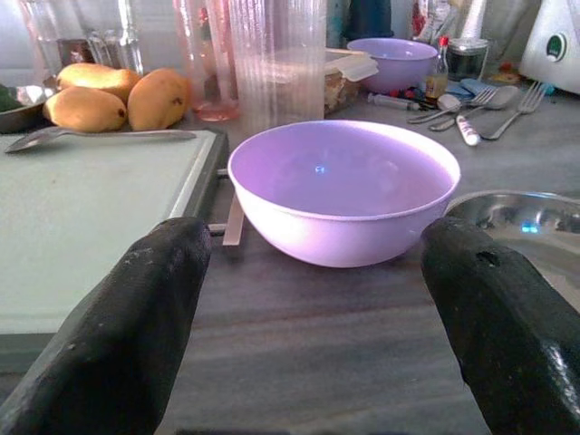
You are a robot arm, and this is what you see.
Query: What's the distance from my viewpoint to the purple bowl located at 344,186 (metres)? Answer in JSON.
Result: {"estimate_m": 0.268}
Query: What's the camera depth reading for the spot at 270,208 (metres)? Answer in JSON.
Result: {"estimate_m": 0.183}
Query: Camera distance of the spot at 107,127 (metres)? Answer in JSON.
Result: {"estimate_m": 0.396}
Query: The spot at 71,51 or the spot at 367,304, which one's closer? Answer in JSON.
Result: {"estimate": "spot at 367,304"}
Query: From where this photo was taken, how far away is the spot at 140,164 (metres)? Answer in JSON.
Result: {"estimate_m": 0.324}
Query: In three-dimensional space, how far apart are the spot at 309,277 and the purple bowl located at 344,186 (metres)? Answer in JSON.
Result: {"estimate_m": 0.080}
